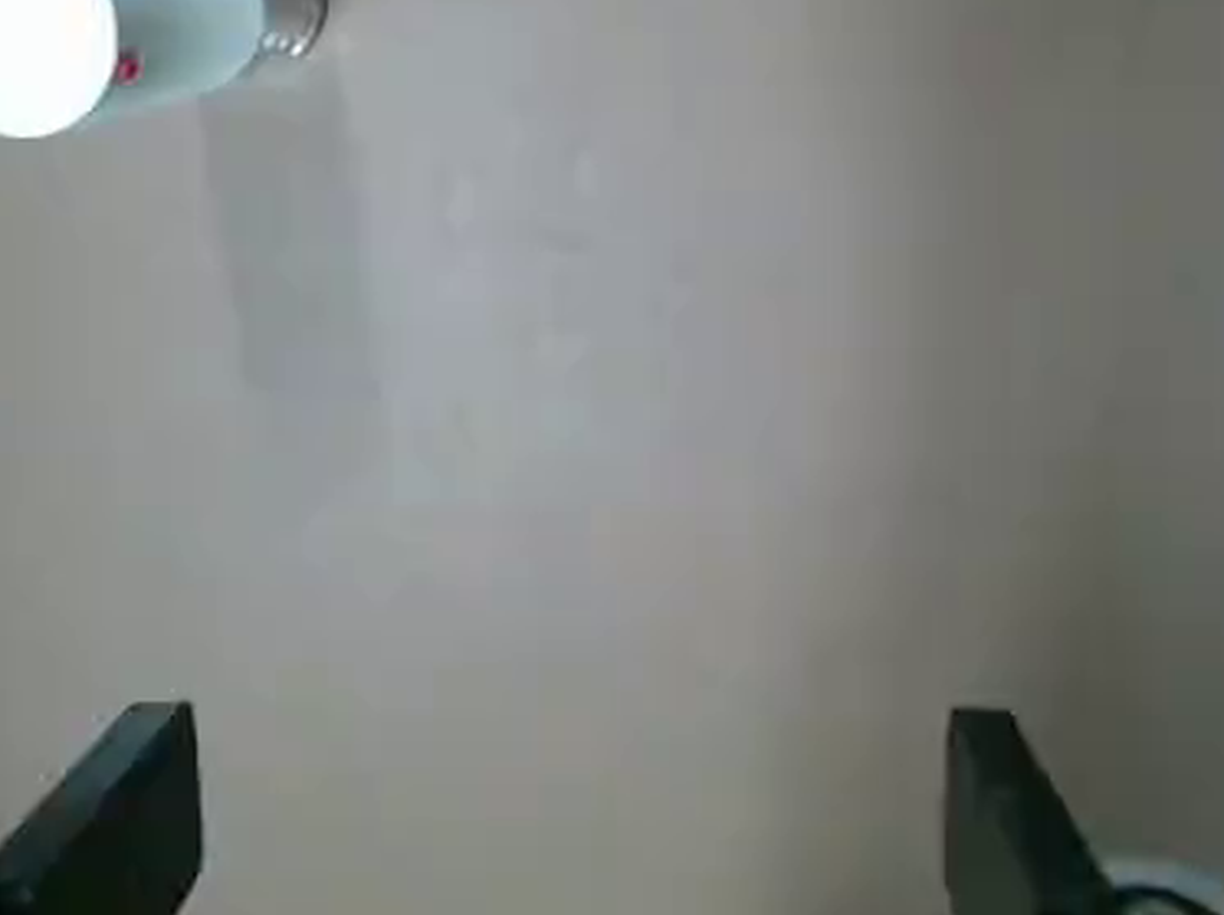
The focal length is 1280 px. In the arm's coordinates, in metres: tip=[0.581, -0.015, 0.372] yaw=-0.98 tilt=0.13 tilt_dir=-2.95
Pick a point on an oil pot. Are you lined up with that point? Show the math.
Oil pot: pixel (86, 21)
Where the gripper would land: (690, 212)
Error right in the picture ≈ -0.153 m
Error up in the picture ≈ 0.081 m
Picture right, in the arm's axes = (cos(yaw), sin(yaw)) = (cos(-0.98), sin(-0.98)) = (0.557, -0.830)
Picture up, in the arm's axes = (-sin(yaw), cos(yaw)) = (0.830, 0.557)
Move = error right · picture right + error up · picture up = -0.153 · (0.557, -0.830) + 0.081 · (0.830, 0.557) = (-0.018, 0.172) m
Goal = tip + move = (0.581, -0.015) + (-0.018, 0.172) = (0.563, 0.157) m
Distance to move = √((-0.018)² + 0.172²) = 0.173 m
Lined up (within 0.02 m)? 0.173 ≥ 0.02, so no
